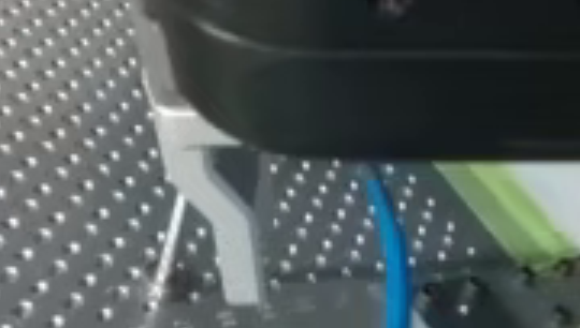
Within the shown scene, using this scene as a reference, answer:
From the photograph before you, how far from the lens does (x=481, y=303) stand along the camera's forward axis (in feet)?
1.535

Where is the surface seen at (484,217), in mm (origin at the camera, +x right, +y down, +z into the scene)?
(108, 29, 537)

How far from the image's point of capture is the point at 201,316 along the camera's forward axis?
0.419 meters

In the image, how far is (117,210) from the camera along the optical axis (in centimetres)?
45.9

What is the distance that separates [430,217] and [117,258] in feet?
0.578

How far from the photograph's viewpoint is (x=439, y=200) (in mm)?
539

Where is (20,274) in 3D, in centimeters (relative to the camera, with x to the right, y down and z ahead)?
(-11.0, 4.6, 41.1)

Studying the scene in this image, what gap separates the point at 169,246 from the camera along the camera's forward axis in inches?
16.07

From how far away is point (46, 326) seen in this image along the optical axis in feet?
1.295

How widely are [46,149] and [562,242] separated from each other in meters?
0.279

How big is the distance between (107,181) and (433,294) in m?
0.164

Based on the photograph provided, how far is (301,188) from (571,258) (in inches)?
6.06

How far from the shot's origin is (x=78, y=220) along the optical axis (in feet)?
1.467

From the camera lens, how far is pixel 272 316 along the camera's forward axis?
0.430m

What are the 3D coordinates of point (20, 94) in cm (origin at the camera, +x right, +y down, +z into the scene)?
(-13.5, -3.4, 51.1)

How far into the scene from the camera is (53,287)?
0.410m

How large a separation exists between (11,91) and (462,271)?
9.68 inches
